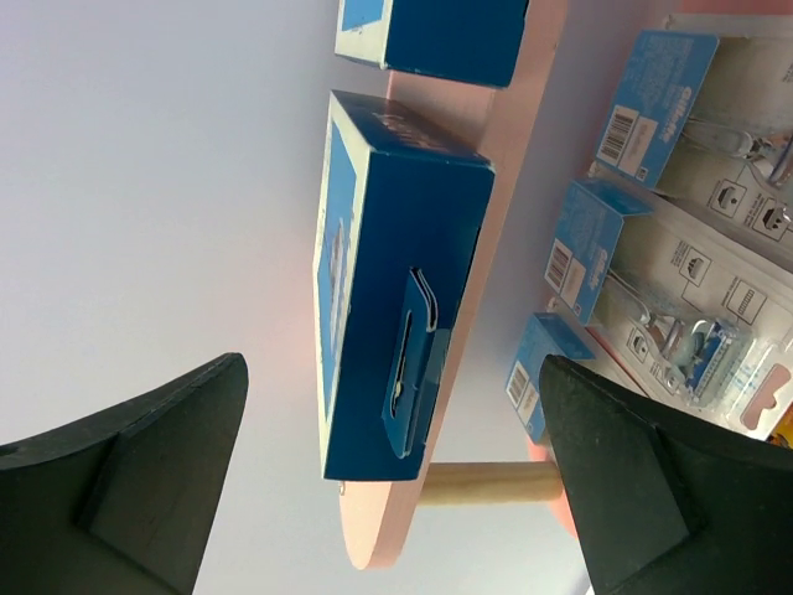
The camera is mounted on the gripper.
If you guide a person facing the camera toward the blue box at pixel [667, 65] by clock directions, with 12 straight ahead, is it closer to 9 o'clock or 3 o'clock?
9 o'clock

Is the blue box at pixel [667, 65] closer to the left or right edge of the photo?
right

